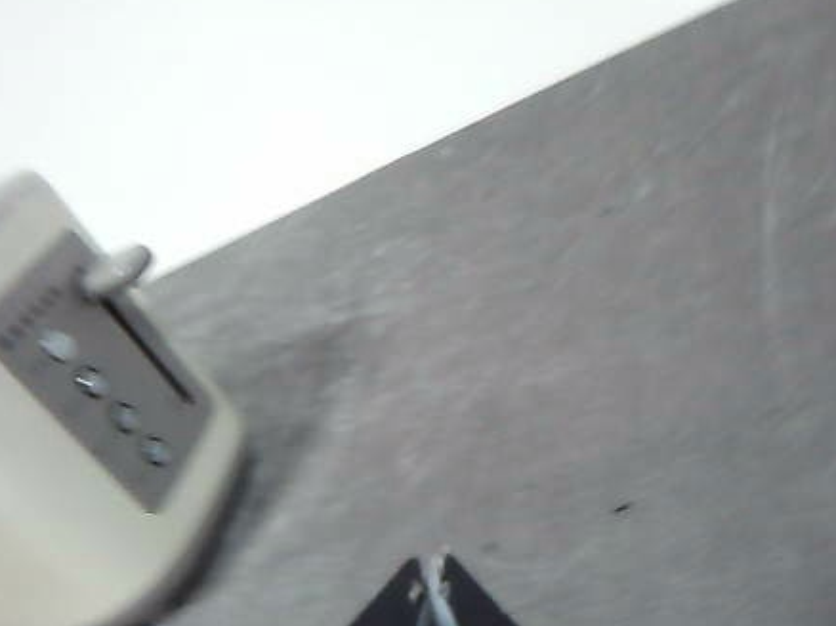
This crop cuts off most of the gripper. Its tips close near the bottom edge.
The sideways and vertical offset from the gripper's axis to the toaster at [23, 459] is 16.3 cm left and 7.0 cm down.
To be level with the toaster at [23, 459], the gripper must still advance 21.2 cm.
